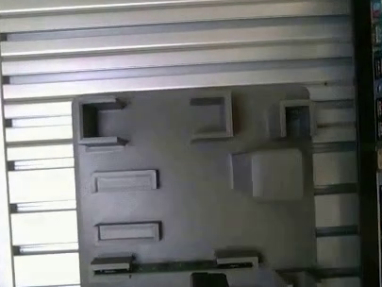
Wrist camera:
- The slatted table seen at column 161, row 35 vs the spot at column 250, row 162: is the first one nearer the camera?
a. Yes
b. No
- b. No
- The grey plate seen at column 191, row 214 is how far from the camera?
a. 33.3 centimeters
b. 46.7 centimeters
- a. 33.3 centimeters
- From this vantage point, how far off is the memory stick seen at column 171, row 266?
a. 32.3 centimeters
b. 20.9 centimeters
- a. 32.3 centimeters
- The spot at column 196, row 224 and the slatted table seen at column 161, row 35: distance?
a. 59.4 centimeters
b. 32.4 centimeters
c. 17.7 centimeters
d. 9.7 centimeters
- c. 17.7 centimeters
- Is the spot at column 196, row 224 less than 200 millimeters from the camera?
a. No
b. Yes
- a. No
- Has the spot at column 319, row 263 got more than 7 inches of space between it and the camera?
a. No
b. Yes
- b. Yes
